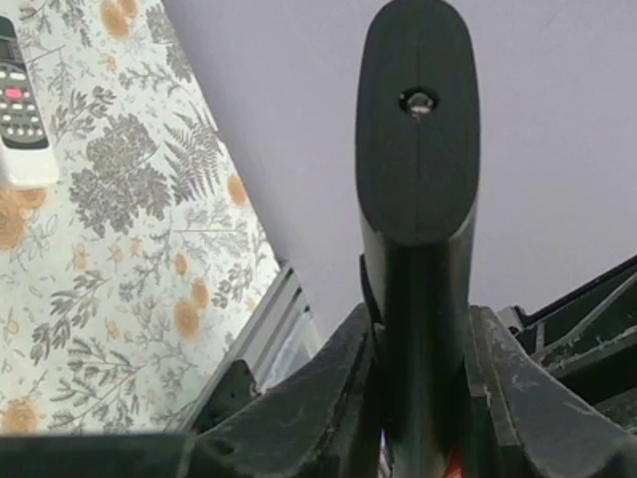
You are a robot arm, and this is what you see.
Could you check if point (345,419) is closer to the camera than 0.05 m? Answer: No.
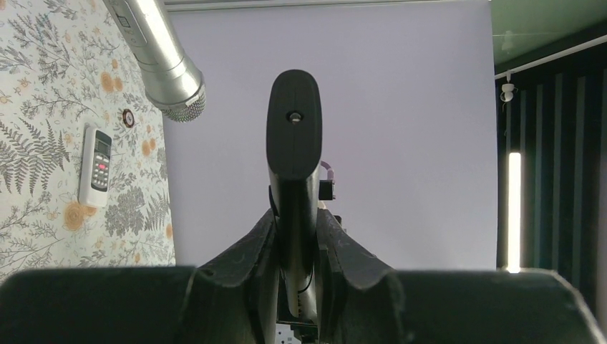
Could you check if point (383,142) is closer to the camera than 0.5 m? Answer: No.
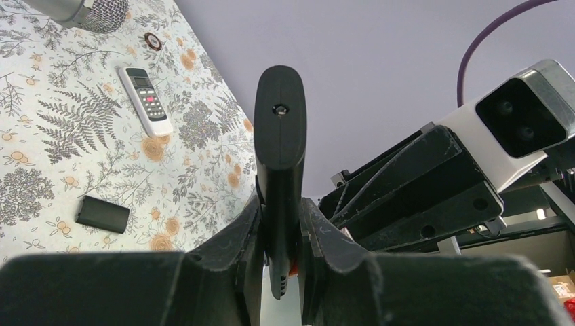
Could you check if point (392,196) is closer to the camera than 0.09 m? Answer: No.
